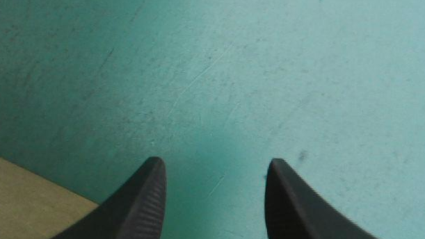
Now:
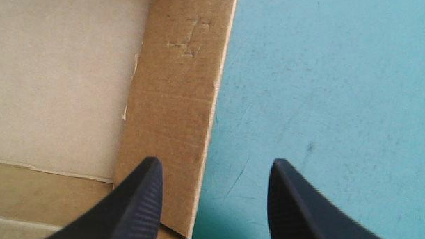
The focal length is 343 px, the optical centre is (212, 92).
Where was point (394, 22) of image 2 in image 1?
[407, 24]
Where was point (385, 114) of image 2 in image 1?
[392, 126]
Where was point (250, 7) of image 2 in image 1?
[246, 1]
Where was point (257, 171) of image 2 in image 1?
[239, 177]
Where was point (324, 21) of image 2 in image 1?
[327, 20]
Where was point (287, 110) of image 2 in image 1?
[278, 114]
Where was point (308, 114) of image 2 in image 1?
[302, 120]
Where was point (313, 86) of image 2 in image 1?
[309, 89]
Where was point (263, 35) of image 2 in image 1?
[258, 30]
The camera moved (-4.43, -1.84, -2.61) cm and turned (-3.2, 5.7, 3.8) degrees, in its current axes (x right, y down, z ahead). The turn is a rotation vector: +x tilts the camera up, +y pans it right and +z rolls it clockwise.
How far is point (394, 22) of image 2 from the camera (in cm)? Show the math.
In image 1: (407, 24)
Lens distortion: small
Corrected for the turn = (407, 24) rotated by (3.2, -5.7, -3.8) degrees = (361, -4)
Parallax in x = 361 - 394 = -33 px
Pixels from centre = 361 - 212 = 149 px
Depth = (focal length × move right - pixels from centre × move ahead) / parallax = (343 × (-4.43) - 149 × (-2.61)) / (-33) = (-1519.49 - (-388.89)) / (-33) = -1130.6 / (-33) = 34.3 cm
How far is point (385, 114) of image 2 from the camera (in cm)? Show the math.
In image 1: (392, 126)
Lens distortion: small
Corrected for the turn = (392, 126) rotated by (3.2, -5.7, -3.8) degrees = (351, 95)
Parallax in x = 351 - 385 = -34 px
Pixels from centre = 351 - 212 = 139 px
Depth = (focal length × move right - pixels from centre × move ahead) / parallax = (343 × (-4.43) - 139 × (-2.61)) / (-34) = (-1519.49 - (-362.79)) / (-34) = -1156.7 / (-34) = 34.0 cm
